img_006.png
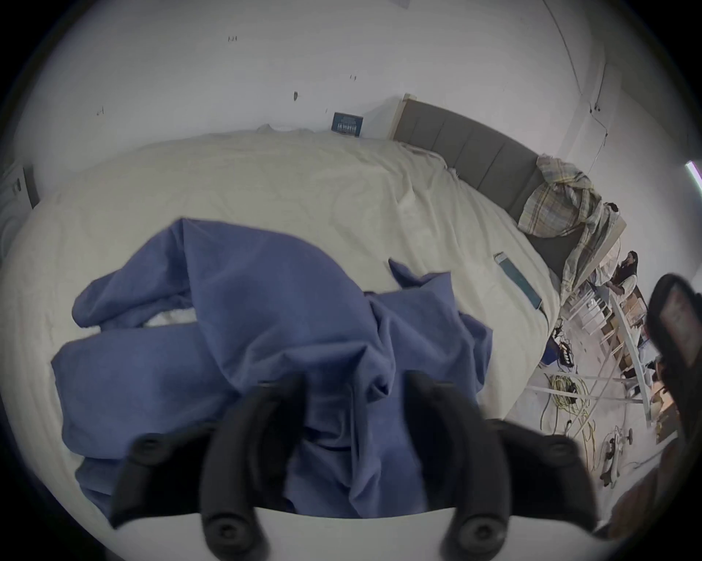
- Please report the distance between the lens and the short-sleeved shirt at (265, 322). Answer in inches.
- 5.7 inches.
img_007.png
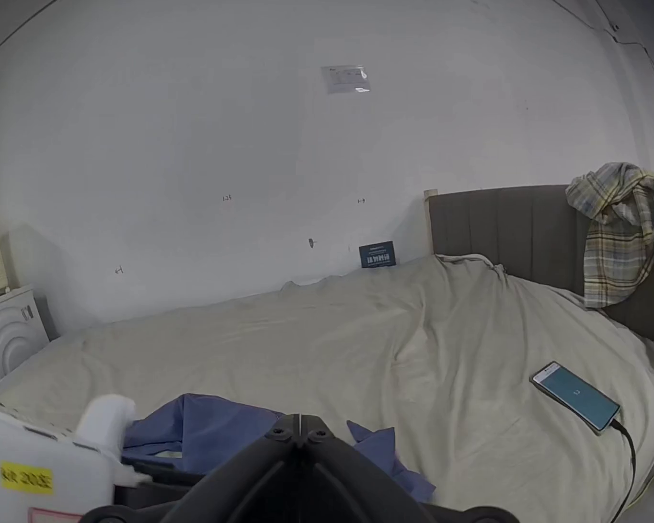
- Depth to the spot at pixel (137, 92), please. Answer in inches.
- 39.4 inches.
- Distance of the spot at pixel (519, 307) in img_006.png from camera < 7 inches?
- No.
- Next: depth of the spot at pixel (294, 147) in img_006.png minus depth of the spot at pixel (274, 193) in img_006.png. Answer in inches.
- 7.7 inches.
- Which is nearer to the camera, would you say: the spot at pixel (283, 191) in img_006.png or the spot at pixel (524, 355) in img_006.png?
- The spot at pixel (524, 355) in img_006.png.
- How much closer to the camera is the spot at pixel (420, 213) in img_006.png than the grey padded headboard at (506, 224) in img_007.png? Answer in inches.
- 12.5 inches.
